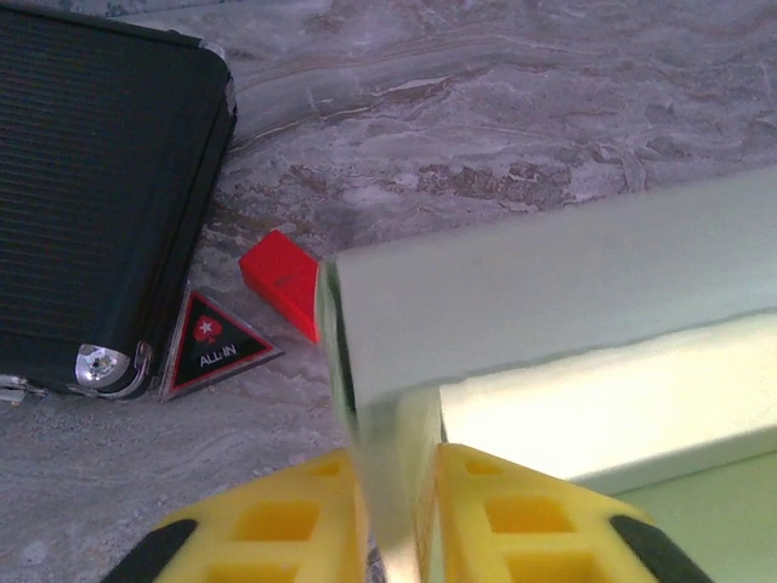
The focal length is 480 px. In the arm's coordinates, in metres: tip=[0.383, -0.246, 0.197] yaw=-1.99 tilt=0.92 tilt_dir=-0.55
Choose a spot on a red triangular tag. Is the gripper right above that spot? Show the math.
Red triangular tag: pixel (214, 346)
Where the gripper would land: (401, 471)
Error right in the image ≈ -0.076 m
Error up in the image ≈ 0.080 m
Image right, in the arm's axes = (cos(yaw), sin(yaw)) = (cos(-1.99), sin(-1.99)) = (-0.407, -0.913)
Image up, in the arm's axes = (-sin(yaw), cos(yaw)) = (0.913, -0.407)
Move = error right × image right + error up × image up = -0.076 × (-0.407, -0.913) + 0.080 × (0.913, -0.407) = (0.104, 0.037) m
Goal = tip + move = (0.383, -0.246) + (0.104, 0.037) = (0.487, -0.209) m
Length of the move = √(0.104² + 0.037²) = 0.110 m
Lined up (within 0.02 m)? 0.110 ≥ 0.02, so no
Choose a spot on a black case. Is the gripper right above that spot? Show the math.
Black case: pixel (119, 112)
Where the gripper would land: (401, 471)
Error right in the image ≈ -0.130 m
Error up in the image ≈ 0.183 m
Image right, in the arm's axes = (cos(yaw), sin(yaw)) = (cos(-1.99), sin(-1.99)) = (-0.407, -0.913)
Image up, in the arm's axes = (-sin(yaw), cos(yaw)) = (0.913, -0.407)
Move = error right × image right + error up × image up = -0.130 × (-0.407, -0.913) + 0.183 × (0.913, -0.407) = (0.220, 0.044) m
Goal = tip + move = (0.383, -0.246) + (0.220, 0.044) = (0.603, -0.202) m
Length of the move = √(0.220² + 0.044²) = 0.224 m
Lined up (within 0.02 m)? 0.224 ≥ 0.02, so no
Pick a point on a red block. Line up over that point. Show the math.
Red block: pixel (276, 267)
Where the gripper would land: (401, 471)
Error right in the image ≈ -0.046 m
Error up in the image ≈ 0.120 m
Image right, in the arm's axes = (cos(yaw), sin(yaw)) = (cos(-1.99), sin(-1.99)) = (-0.407, -0.913)
Image up, in the arm's axes = (-sin(yaw), cos(yaw)) = (0.913, -0.407)
Move = error right × image right + error up × image up = -0.046 × (-0.407, -0.913) + 0.120 × (0.913, -0.407) = (0.128, -0.007) m
Goal = tip + move = (0.383, -0.246) + (0.128, -0.007) = (0.511, -0.253) m
Length of the move = √(0.128² + (-0.007)²) = 0.128 m
Lined up before the move (within 0.02 m)? 0.128 ≥ 0.02, so no
